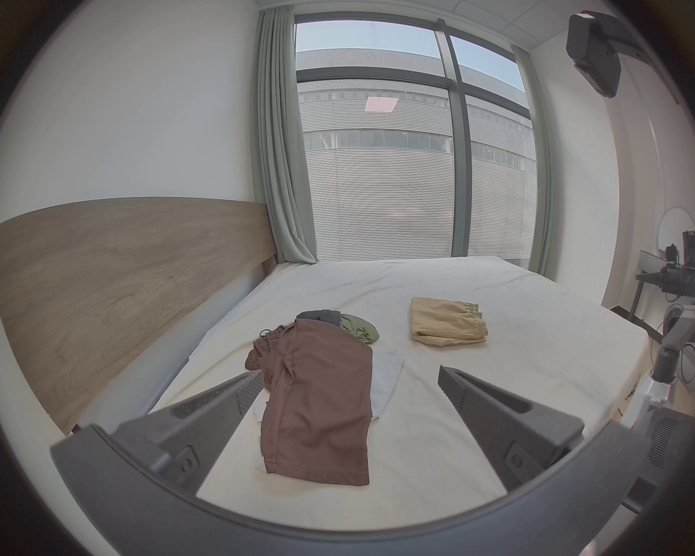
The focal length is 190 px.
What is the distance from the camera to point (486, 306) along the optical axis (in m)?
0.672

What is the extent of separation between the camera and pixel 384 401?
0.346 m

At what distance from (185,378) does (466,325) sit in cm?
80.3

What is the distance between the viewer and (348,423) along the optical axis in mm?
272

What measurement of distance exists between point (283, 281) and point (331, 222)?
68.2 centimetres

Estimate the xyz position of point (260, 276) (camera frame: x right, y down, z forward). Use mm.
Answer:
(-561, -15, 1148)

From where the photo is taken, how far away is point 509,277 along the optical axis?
3.219 ft

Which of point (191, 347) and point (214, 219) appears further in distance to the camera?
point (214, 219)

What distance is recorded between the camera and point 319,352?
0.432 metres

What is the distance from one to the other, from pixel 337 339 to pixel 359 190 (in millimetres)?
1266

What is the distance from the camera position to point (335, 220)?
1465 millimetres

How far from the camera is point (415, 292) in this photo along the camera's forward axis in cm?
84.9

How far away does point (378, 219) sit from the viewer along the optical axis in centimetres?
149.4

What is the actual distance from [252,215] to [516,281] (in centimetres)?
167.6

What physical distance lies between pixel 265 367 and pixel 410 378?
0.346 meters

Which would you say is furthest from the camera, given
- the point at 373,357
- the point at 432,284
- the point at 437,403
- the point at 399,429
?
the point at 432,284

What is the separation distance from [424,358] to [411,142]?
1624 millimetres

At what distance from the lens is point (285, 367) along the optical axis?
0.383 m

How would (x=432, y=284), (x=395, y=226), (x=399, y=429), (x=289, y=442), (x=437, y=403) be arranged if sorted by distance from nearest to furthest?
(x=289, y=442) < (x=399, y=429) < (x=437, y=403) < (x=432, y=284) < (x=395, y=226)

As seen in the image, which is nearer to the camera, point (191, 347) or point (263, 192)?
point (191, 347)

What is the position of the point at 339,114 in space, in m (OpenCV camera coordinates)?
(-0.060, -1.314, 1.203)

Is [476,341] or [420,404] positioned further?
[476,341]

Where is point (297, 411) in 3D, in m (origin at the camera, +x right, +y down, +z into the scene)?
(-0.090, 0.238, 0.288)
